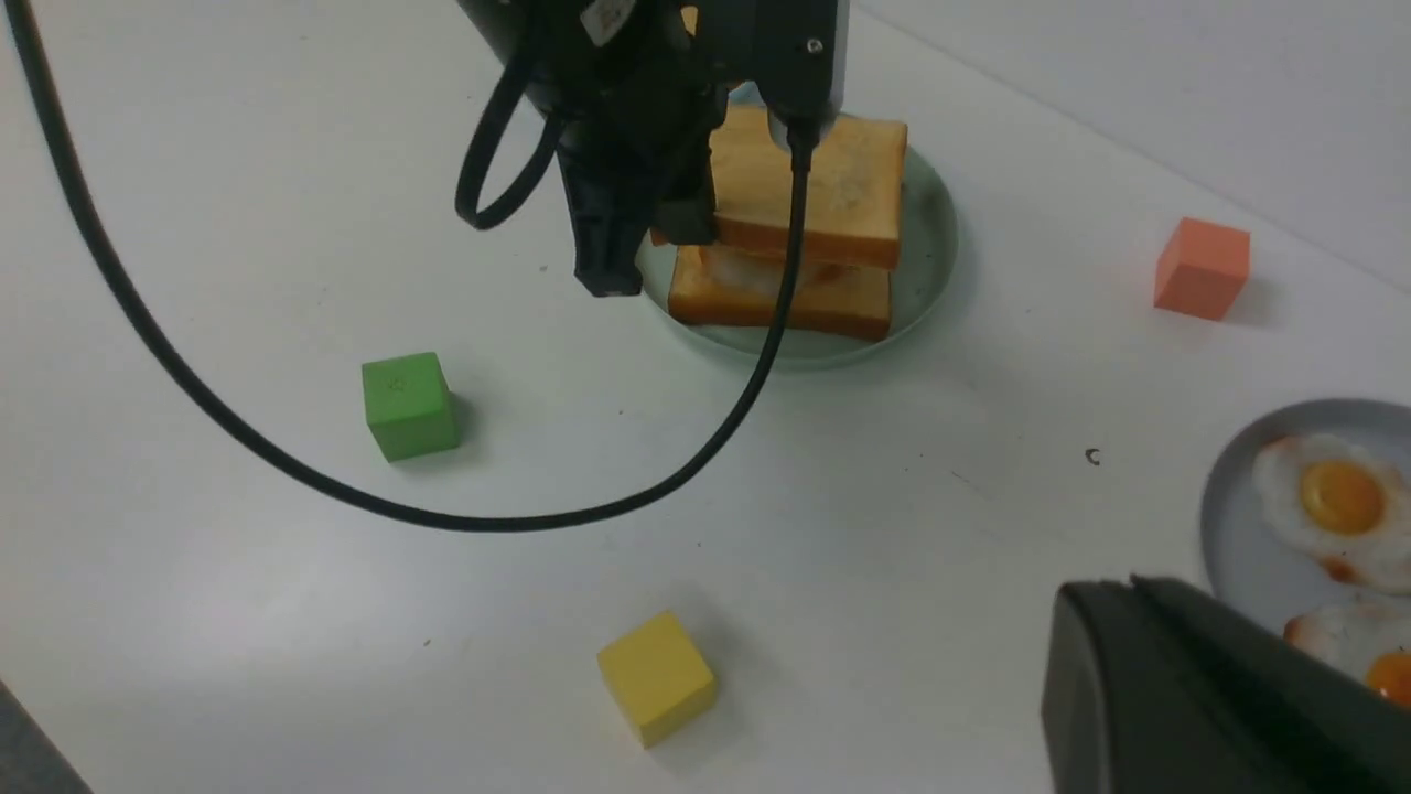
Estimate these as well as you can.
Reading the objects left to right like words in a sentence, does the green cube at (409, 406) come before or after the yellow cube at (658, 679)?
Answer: before
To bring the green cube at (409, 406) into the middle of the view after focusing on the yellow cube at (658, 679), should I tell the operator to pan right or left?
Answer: left
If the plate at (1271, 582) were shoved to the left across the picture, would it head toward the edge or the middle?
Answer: the middle
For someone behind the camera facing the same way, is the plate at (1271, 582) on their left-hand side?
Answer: no
